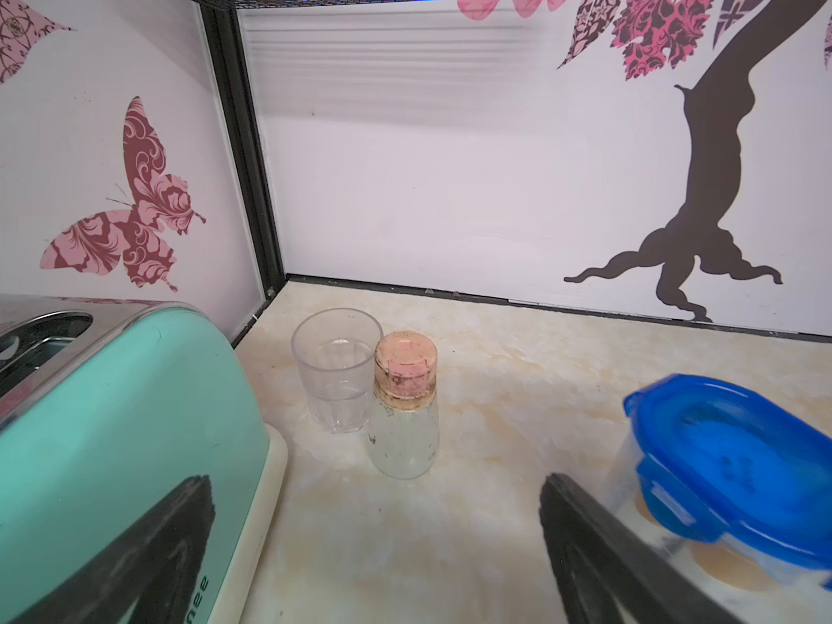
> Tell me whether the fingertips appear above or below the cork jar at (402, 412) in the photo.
The fingertips appear below the cork jar at (402, 412) in the photo.
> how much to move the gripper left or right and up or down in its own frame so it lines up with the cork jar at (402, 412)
Move 2.3cm to the right and 10.1cm down.
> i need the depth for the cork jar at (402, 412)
26.2cm from the camera.
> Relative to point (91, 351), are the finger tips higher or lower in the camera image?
In the camera image, the finger tips appear lower than point (91, 351).
